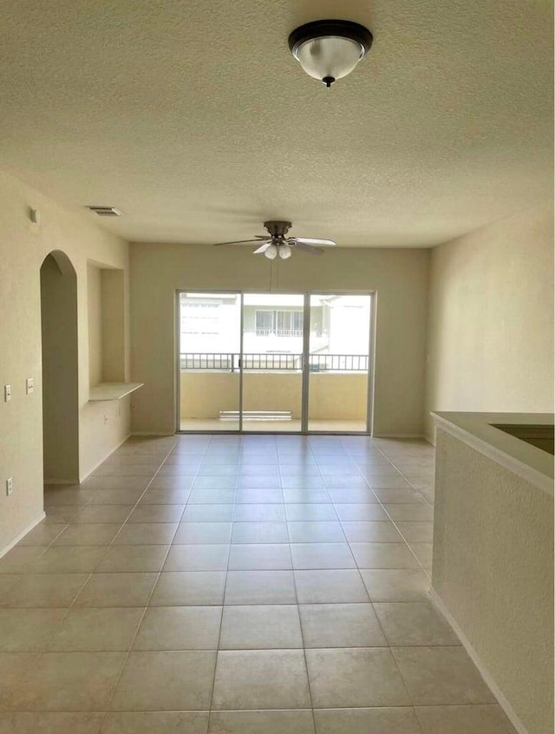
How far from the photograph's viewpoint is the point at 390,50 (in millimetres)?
1782

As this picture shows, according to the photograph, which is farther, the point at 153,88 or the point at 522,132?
the point at 522,132

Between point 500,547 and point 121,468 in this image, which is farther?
point 121,468

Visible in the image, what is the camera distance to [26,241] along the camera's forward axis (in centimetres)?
364

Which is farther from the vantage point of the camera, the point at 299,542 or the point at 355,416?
the point at 355,416

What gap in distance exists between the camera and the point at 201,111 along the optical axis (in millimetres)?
2305

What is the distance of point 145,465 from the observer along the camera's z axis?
5469mm

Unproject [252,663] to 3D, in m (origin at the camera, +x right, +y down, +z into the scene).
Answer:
(-0.12, 1.40, 2.34)

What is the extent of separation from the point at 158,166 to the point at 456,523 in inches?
109

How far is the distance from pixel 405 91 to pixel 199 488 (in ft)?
12.4

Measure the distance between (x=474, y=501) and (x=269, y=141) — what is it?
2166 millimetres

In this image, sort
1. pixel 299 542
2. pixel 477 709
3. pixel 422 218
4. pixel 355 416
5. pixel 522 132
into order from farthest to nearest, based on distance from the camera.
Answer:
pixel 355 416, pixel 422 218, pixel 299 542, pixel 522 132, pixel 477 709

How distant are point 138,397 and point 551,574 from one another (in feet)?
19.2

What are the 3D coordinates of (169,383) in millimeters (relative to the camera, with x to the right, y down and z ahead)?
(-1498, 235, 6840)

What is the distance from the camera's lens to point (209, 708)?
2.06 m

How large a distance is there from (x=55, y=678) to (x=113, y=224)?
4.25 metres

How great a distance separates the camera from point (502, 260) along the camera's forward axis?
461 cm

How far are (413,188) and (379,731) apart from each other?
326 centimetres

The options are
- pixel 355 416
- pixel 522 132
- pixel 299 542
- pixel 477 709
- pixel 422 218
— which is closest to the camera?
pixel 477 709

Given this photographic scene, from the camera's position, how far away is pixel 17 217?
3.51 meters

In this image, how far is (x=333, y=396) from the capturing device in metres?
7.80

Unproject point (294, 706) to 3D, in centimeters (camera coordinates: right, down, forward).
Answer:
(7, 143, 208)

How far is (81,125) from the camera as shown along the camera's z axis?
248 cm
